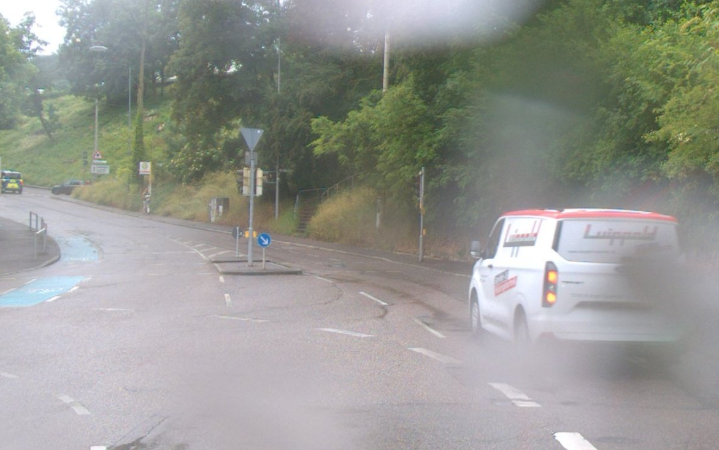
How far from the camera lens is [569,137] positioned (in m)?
24.5

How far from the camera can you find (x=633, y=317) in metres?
10.7

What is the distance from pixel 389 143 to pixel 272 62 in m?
18.4

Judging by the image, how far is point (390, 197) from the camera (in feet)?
156

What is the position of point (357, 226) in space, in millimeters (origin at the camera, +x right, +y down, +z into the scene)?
(-84, 72, 46290)

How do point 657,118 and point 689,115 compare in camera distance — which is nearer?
point 689,115

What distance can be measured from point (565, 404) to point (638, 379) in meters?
1.36

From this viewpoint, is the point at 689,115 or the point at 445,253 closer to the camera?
the point at 689,115

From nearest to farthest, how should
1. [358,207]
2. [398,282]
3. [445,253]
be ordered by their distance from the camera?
[398,282], [445,253], [358,207]

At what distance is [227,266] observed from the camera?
34765mm

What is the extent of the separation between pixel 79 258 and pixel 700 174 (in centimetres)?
2553

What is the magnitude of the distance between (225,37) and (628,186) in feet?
136

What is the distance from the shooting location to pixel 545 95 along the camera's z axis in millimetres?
27500

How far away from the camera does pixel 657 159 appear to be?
21.9 meters

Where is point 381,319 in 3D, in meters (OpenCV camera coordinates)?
(0.41, 1.67, 18.31)

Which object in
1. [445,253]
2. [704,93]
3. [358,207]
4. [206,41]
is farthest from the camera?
[206,41]

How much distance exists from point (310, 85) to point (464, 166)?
21.9 m

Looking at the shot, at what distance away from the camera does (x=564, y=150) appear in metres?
23.4

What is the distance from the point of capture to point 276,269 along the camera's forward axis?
104 feet

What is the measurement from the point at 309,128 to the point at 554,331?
141 ft

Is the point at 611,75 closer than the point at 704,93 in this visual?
No

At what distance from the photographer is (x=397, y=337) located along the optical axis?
15.3 metres

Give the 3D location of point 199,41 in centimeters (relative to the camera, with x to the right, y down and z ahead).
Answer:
(-911, -1002, 5815)
